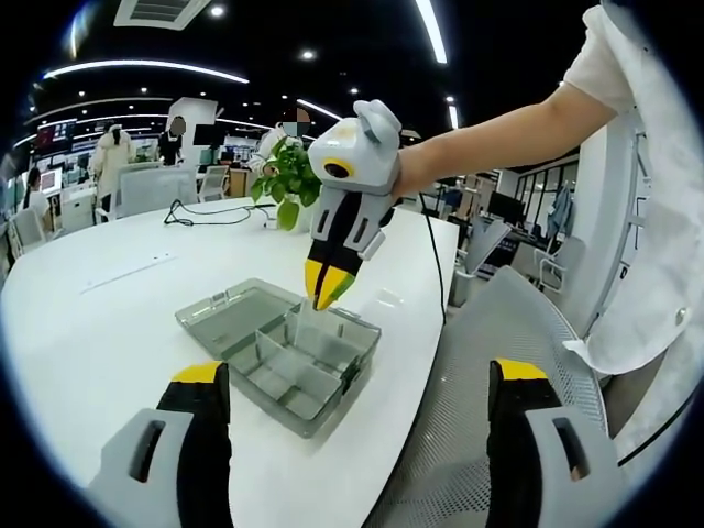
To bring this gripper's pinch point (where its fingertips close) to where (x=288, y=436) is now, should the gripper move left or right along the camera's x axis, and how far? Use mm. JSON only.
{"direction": "left", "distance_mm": 68}

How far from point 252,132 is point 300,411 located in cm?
644.0

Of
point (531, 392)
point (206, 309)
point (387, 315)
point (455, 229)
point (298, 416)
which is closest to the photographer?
point (531, 392)

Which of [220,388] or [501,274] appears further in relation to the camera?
[501,274]

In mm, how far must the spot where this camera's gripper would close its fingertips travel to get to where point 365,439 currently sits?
130

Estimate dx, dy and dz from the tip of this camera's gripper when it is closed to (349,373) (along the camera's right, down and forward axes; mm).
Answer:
(-12, 51, 95)

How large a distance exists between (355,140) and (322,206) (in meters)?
0.087

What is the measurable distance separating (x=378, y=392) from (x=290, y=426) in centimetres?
11.1

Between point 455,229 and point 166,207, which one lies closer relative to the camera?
point 166,207

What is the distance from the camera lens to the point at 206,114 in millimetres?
3727

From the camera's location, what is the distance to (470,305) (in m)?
0.357

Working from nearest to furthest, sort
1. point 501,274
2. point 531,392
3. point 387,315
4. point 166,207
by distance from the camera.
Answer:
point 531,392, point 501,274, point 387,315, point 166,207

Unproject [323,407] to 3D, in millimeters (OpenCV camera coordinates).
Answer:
(-29, 123, 168)

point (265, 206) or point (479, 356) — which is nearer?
point (479, 356)

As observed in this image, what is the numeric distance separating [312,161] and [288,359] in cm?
19.2

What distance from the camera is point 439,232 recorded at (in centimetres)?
123.3

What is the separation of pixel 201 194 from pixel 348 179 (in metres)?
2.859

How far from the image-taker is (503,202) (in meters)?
3.046

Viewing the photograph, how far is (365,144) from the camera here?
6.66 inches

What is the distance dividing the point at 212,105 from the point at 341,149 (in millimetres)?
6152

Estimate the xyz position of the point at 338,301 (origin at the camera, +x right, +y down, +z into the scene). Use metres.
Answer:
(-0.034, 0.070, 0.408)

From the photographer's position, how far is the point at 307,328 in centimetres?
31.9

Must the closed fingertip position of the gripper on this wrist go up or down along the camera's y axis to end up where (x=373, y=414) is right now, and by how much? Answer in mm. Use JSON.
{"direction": "down", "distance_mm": 103}

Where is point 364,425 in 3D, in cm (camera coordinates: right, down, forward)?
(0.7, 16.6, 19.4)

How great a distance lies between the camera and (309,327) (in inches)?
12.63

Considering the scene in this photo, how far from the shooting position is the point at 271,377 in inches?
8.91

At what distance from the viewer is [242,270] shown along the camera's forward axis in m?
0.442
